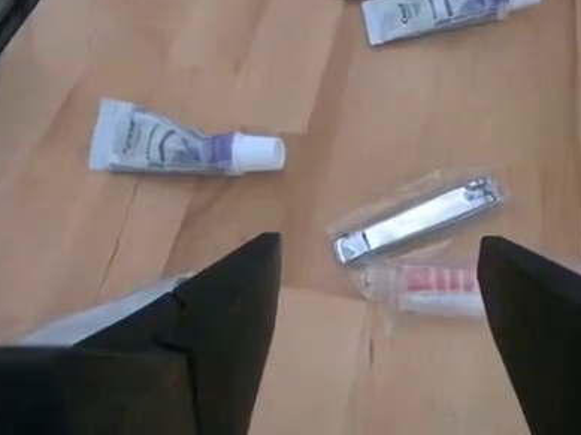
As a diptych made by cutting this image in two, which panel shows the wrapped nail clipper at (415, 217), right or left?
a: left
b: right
b
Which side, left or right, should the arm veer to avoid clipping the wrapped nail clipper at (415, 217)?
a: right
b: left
b
